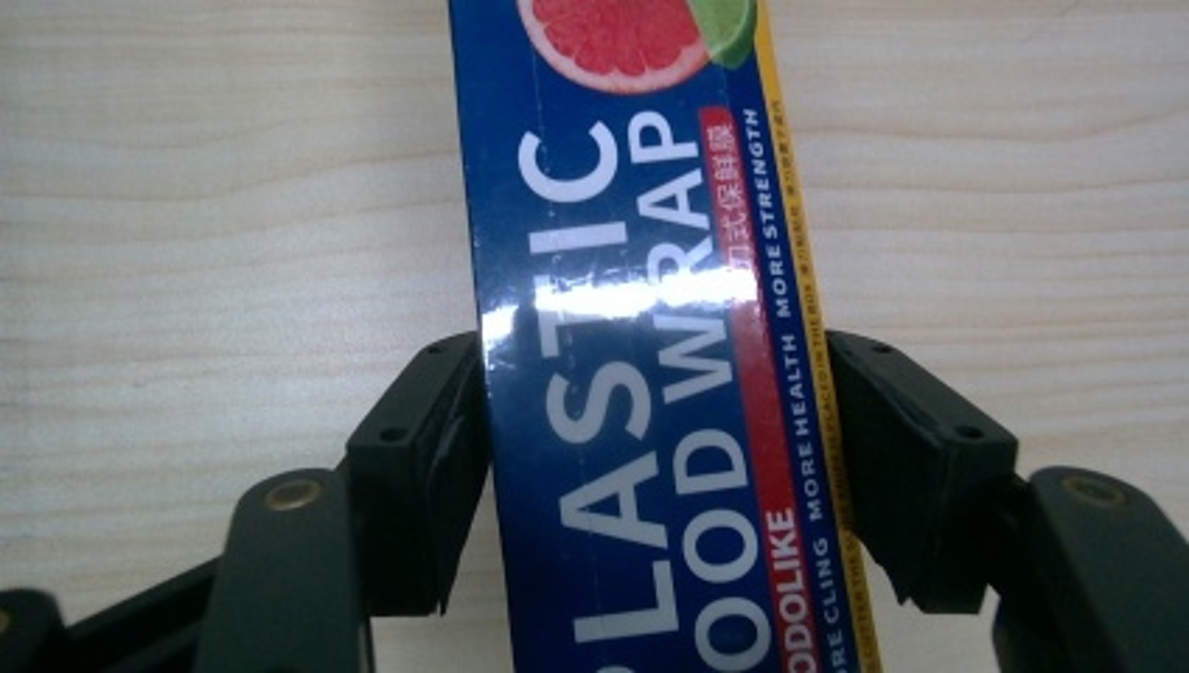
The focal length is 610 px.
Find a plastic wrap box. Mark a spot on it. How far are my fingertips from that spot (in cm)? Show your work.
Where the fingertips would meet: at (646, 377), depth ≈ 11.4 cm
Plastic wrap box: at (632, 351), depth ≈ 7.6 cm
Ahead = object depth - fingertip depth = 7.6 - 11.4 = -3.8 cm
Right of the fingertips ≈ -0.5 cm
Down from the fingertips ≈ -0.6 cm
Distance = √(ahead² + right² + down²) = √((-3.8)² + (-0.5)² + (-0.6)²) = 3.9 cm
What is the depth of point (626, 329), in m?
0.077
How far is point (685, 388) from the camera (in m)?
0.076
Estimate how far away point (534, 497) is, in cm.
7.3
